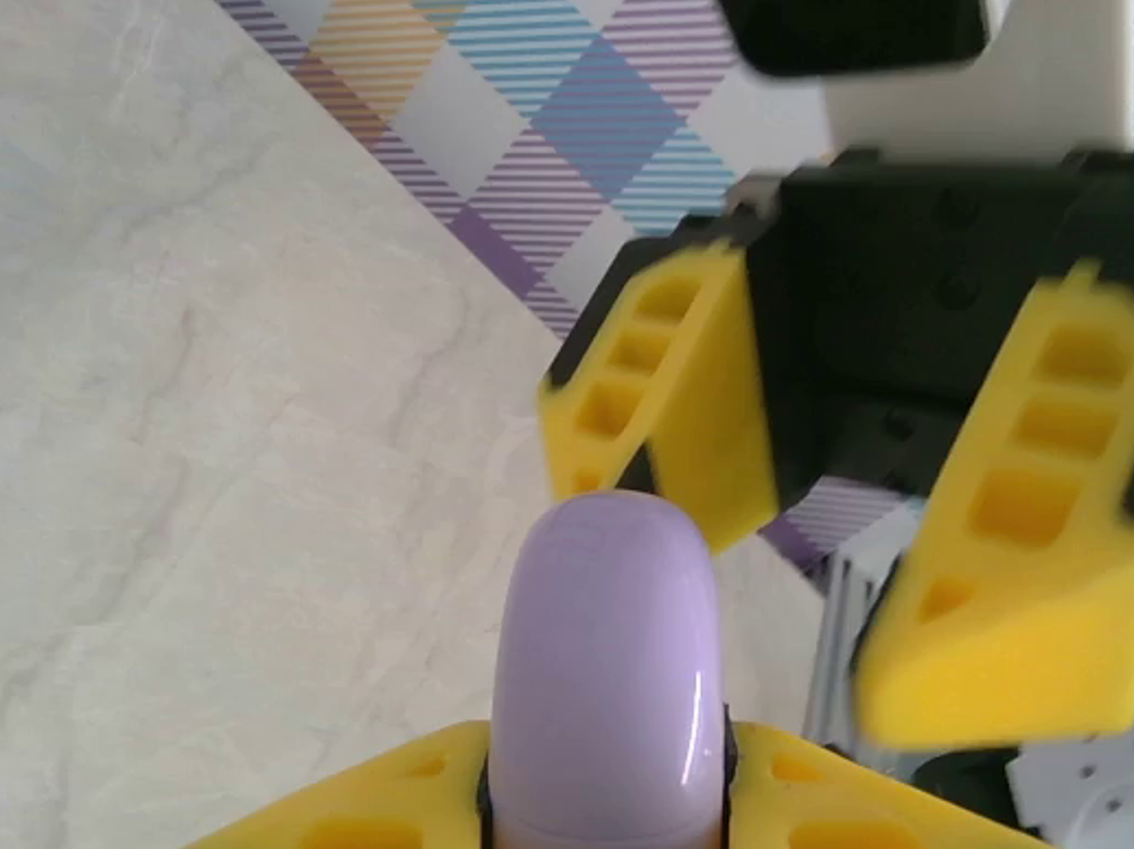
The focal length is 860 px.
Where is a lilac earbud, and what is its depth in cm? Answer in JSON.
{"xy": [607, 690], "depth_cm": 6.7}
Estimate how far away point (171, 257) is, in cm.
46.2
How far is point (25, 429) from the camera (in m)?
0.359
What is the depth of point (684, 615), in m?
0.073
